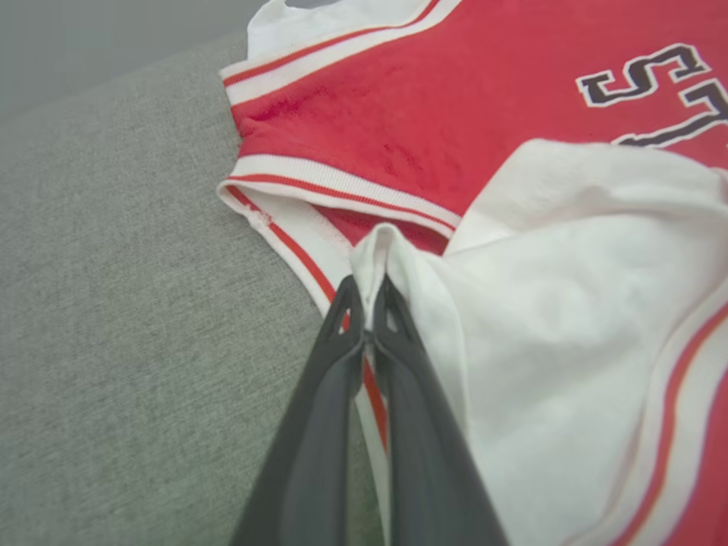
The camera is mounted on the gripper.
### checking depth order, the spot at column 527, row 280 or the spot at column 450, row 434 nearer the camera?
the spot at column 450, row 434

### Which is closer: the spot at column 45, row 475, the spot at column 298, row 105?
the spot at column 45, row 475

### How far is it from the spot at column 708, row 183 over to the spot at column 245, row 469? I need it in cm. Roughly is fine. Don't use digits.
sixteen centimetres

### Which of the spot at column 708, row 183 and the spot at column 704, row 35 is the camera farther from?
the spot at column 704, row 35

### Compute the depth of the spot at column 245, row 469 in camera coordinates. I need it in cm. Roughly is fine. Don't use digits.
eleven centimetres

